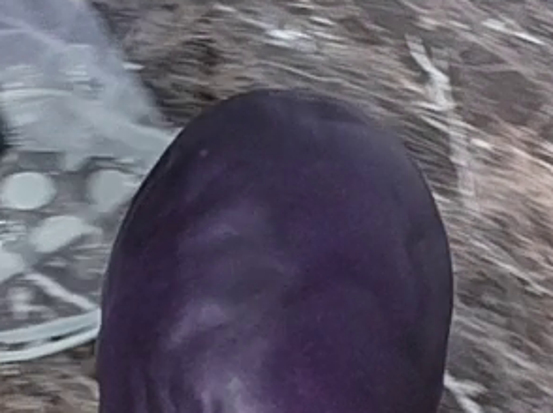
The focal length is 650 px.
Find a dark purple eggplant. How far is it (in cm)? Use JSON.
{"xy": [277, 286], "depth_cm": 10.0}
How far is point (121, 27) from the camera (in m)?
0.454
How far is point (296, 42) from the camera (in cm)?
44.1
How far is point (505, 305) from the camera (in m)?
0.319
